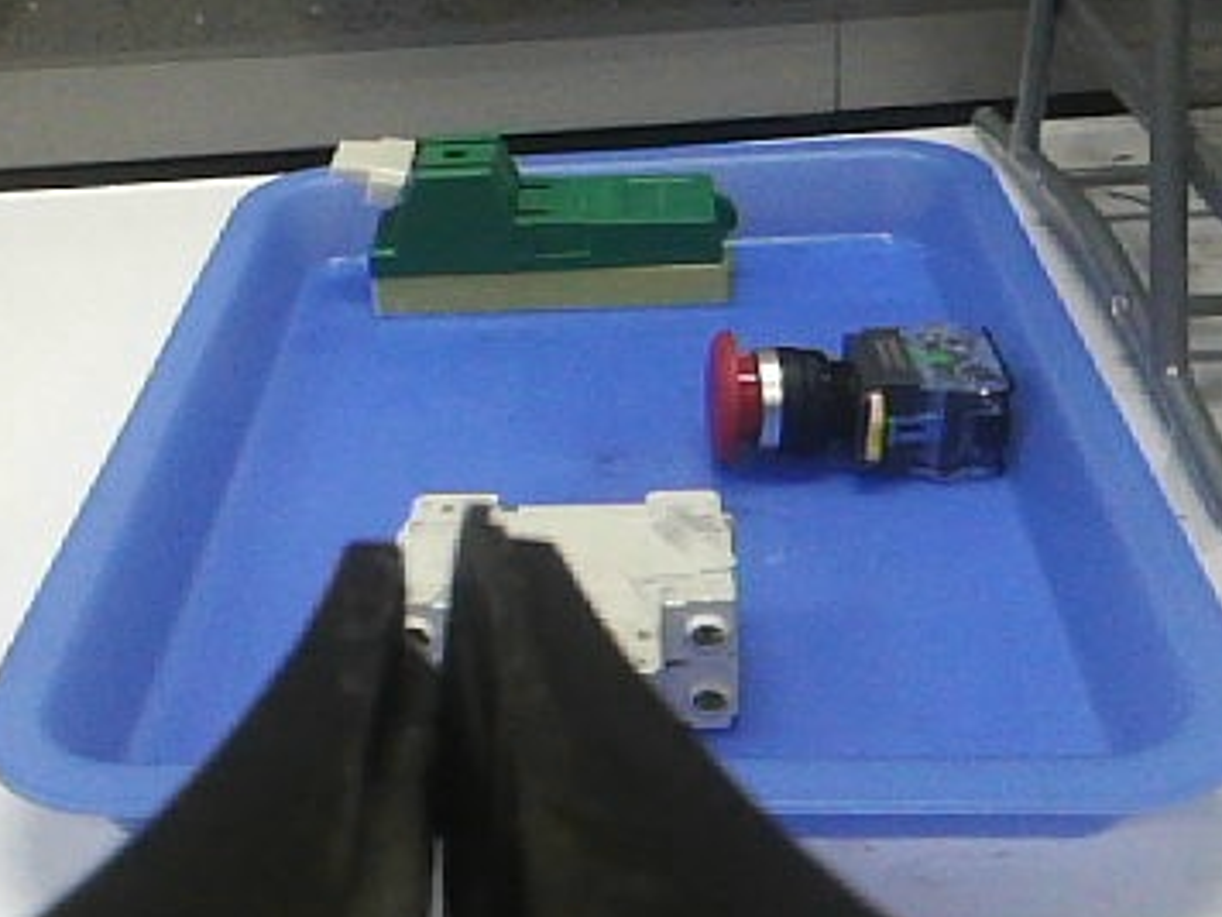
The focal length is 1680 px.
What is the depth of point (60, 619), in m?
0.39
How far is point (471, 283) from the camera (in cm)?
56.0
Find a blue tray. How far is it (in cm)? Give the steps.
Position in the image: (1007, 654)
Opposite edges: (94, 485), (1155, 485)
Size in the image = 1155 - 94 = 1061 px
True size ≈ 25.8 cm
Depth = focal length · true size / size in the image = 1680 · 25.8 / 1061 = 40.9 cm
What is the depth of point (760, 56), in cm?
68.3
